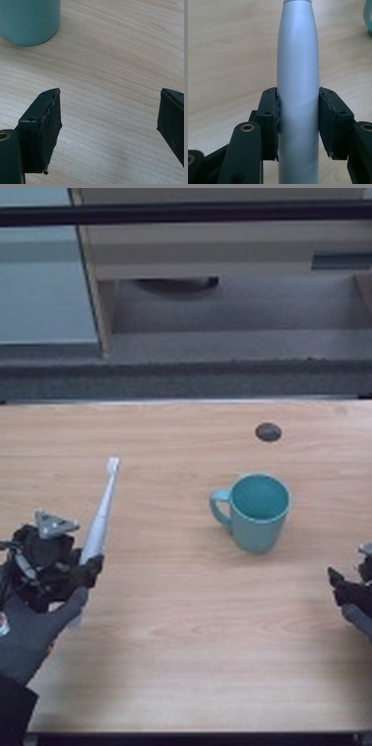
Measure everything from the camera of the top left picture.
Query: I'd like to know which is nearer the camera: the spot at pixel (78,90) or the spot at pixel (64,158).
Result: the spot at pixel (64,158)
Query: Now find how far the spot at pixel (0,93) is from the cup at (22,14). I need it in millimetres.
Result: approximately 72 mm
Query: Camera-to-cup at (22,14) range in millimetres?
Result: approximately 158 mm
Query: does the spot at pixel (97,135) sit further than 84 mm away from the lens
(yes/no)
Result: yes
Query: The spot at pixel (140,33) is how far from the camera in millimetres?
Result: approximately 213 mm
